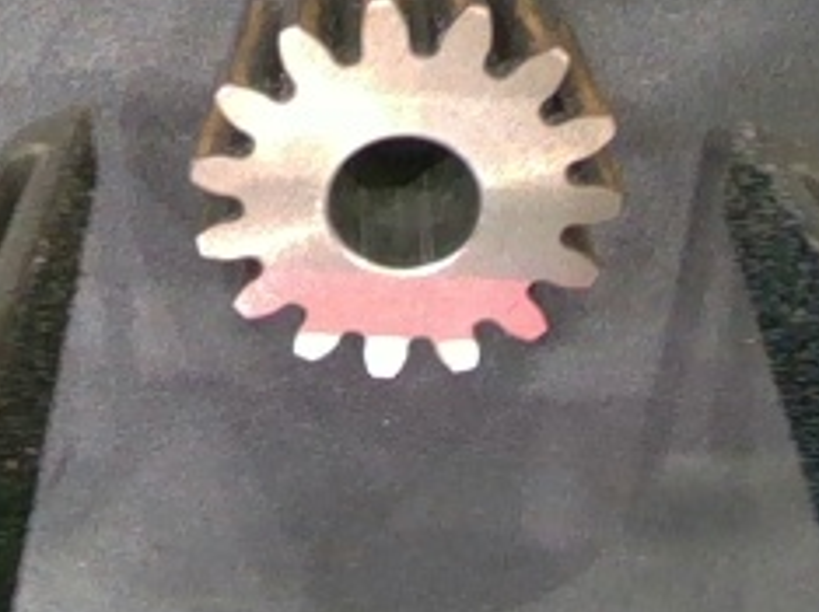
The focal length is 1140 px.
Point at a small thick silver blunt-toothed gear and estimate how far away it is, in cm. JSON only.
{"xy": [404, 166], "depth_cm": 12.3}
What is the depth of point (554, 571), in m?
0.17
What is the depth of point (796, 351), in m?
0.11
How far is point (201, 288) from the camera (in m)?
0.14
